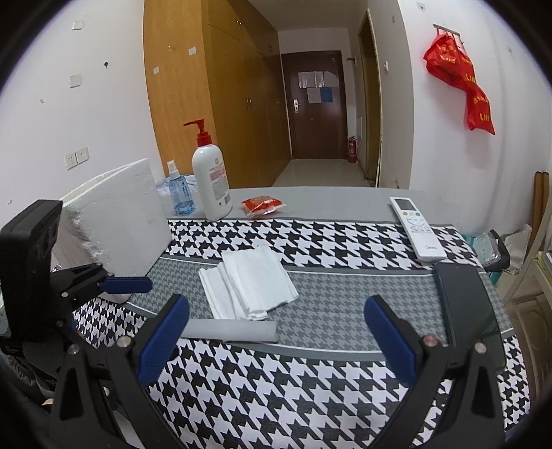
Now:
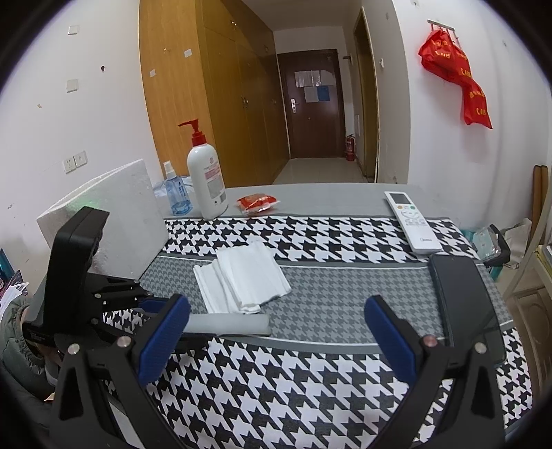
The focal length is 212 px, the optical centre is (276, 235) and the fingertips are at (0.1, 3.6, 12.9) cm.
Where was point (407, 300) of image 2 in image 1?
[413, 308]
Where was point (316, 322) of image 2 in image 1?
[324, 329]
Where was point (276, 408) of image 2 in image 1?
[284, 415]
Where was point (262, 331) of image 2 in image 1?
[270, 337]
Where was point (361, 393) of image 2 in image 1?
[367, 399]
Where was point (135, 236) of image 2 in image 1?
[138, 237]
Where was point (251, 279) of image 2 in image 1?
[258, 285]
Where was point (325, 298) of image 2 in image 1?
[332, 305]
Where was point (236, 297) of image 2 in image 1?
[243, 302]
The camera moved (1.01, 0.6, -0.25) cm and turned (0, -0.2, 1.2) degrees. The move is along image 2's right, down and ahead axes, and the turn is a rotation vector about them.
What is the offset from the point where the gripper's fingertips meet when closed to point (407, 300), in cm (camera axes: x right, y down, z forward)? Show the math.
Same point in image 1: (413, 308)
Lens distortion: too large to triangulate
Depth by eye ≈ 18.9 cm
Right of the camera ≈ 14.2 cm
Down from the camera ≈ 7.0 cm
From the fingertips = (right, down, depth) − fingertips = (14.2, 7.0, 18.9) − (0.1, 3.6, 12.9) = (14.1, 3.4, 6.0) cm
Is that point where the fingertips would close? no
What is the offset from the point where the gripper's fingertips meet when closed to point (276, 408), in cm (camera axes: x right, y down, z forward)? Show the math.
Same point in image 1: (284, 415)
Lens distortion: too large to triangulate
Depth by eye ≈ 12.5 cm
Right of the camera ≈ 0.0 cm
Down from the camera ≈ 13.6 cm
From the fingertips = (right, down, depth) − fingertips = (0.0, 13.6, 12.5) − (0.1, 3.6, 12.9) = (-0.1, 10.0, -0.4) cm
Is that point where the fingertips would close? no
